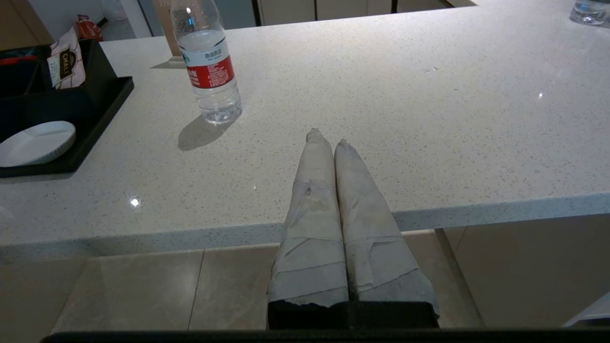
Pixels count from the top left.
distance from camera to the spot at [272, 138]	43cm
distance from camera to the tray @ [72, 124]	48cm
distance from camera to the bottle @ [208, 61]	40cm
